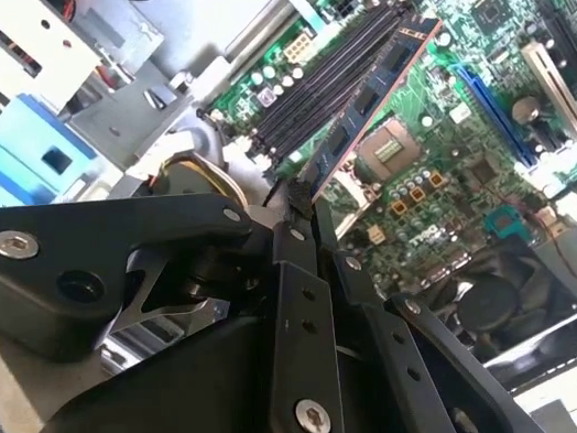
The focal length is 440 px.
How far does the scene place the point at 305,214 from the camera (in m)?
0.138

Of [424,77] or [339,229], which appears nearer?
[424,77]

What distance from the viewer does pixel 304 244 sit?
0.121 m

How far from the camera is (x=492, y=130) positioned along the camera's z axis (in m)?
0.341

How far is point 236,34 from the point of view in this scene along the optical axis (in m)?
0.325

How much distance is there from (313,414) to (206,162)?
314mm

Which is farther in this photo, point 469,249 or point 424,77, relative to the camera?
point 469,249

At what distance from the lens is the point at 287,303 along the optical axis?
0.084 m

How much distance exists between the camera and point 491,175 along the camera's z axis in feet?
1.168

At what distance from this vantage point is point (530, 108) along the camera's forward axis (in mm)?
327

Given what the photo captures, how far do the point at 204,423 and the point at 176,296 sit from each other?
0.154ft

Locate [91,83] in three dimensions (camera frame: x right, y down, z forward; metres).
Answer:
(-0.105, -0.071, 0.232)

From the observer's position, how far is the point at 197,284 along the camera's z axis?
0.108 m

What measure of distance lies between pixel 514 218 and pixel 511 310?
10.7cm

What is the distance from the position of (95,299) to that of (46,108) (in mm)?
153

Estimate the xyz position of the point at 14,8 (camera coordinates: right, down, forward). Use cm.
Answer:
(-10.8, -8.2, 17.1)

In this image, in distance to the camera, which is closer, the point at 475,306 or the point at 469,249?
the point at 475,306

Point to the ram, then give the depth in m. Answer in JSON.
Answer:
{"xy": [372, 93], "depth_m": 0.167}
